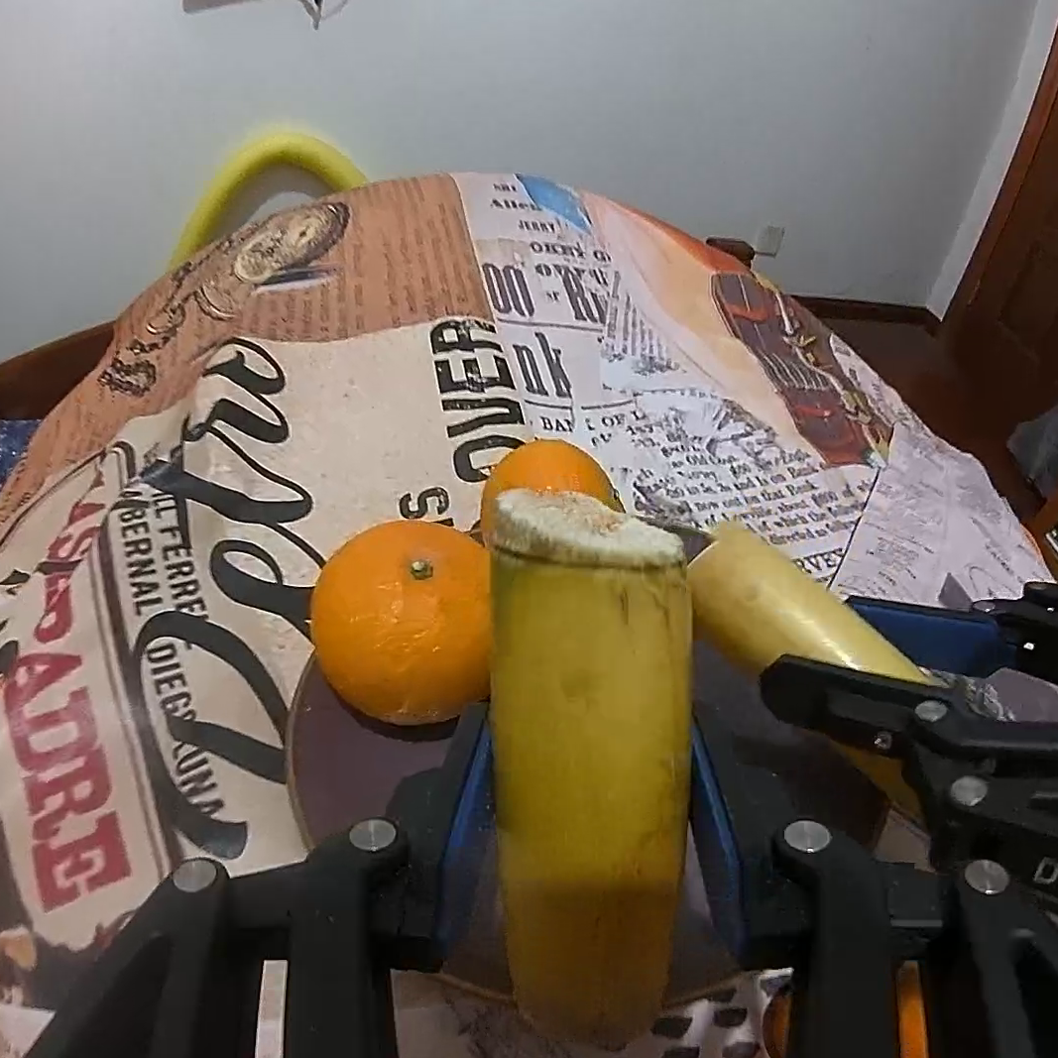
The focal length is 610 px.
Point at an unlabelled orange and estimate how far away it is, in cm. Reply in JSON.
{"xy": [402, 618], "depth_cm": 16.7}
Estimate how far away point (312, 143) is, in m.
0.878
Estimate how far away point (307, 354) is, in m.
0.305
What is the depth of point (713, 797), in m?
0.088
